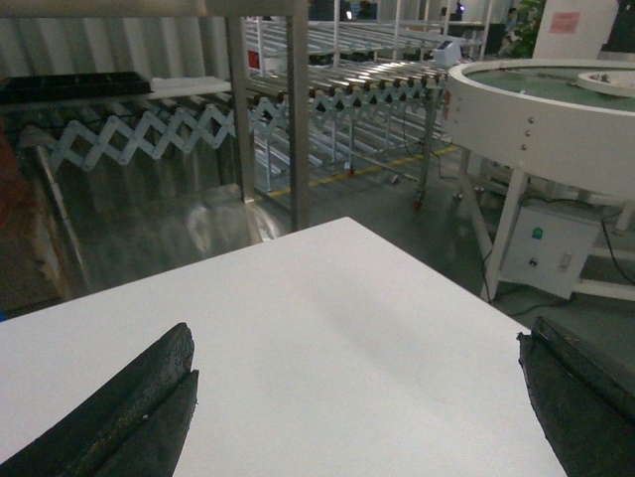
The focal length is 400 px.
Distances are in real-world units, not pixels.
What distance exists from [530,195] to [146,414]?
171.0 centimetres

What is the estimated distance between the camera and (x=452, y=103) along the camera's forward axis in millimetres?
1731

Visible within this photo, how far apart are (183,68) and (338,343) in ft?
5.375

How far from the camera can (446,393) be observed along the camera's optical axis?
1.319 ft

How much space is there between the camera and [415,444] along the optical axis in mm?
355

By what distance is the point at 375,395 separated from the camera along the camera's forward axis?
15.78 inches

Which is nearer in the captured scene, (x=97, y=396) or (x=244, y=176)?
(x=97, y=396)

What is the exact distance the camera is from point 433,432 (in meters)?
0.365

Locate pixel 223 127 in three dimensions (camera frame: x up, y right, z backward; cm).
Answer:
(42.1, -35.6, -139.2)

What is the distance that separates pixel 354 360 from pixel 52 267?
0.789 m

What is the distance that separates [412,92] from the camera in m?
2.166

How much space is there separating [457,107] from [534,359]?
1.782 m

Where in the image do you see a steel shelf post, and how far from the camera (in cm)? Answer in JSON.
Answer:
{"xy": [297, 108], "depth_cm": 93.6}

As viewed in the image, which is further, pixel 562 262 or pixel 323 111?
pixel 323 111

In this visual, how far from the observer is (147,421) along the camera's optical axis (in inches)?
3.09

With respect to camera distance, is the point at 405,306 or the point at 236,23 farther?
the point at 236,23

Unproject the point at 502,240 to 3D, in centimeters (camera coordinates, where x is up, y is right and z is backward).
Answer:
(3.0, 69.1, -157.0)

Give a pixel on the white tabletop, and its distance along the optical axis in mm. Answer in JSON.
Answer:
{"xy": [326, 327], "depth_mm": 490}

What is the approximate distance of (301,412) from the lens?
15.08 inches
